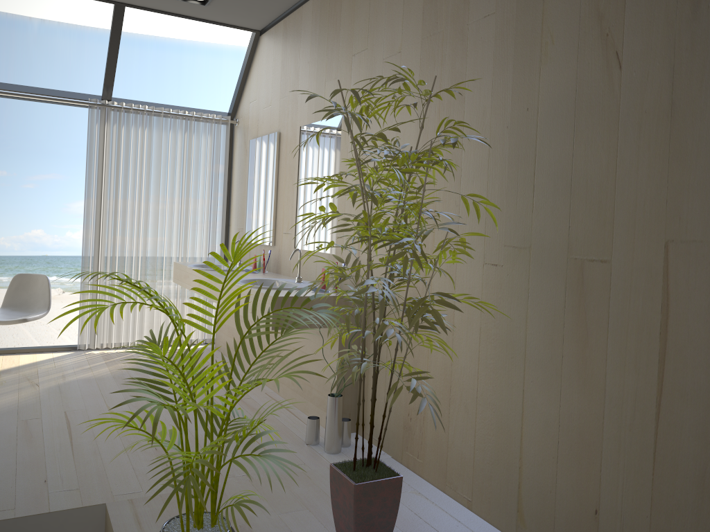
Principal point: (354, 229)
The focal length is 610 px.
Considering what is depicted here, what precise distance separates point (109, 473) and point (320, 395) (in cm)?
122

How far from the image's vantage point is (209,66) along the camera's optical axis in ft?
50.1

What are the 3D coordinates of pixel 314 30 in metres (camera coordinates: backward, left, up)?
(-4.18, 0.28, 1.36)

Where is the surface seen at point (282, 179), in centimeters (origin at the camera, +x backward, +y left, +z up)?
(-459, 54, 37)

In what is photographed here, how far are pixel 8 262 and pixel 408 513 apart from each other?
548 inches

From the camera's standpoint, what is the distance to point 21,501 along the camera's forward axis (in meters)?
2.45

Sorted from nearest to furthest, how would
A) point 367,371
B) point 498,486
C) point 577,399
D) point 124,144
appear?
point 577,399 < point 498,486 < point 367,371 < point 124,144

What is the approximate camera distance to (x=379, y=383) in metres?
3.25

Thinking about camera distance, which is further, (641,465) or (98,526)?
(98,526)

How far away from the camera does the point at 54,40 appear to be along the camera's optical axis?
14148mm

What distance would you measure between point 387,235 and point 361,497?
3.02ft

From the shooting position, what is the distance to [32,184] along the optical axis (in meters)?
14.0

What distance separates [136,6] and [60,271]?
11304mm

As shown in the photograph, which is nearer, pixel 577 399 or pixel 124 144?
pixel 577 399

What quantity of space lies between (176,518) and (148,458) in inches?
42.8

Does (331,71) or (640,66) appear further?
(331,71)

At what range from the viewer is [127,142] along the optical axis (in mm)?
5188

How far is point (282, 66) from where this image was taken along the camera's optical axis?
4.68m

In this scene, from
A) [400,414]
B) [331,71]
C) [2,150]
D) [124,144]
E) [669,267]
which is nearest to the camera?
[669,267]

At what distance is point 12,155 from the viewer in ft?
45.4

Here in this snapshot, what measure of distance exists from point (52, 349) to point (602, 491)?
177 inches

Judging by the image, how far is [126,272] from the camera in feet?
17.2

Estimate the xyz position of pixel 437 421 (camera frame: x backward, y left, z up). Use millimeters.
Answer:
(-2789, -376, -875)
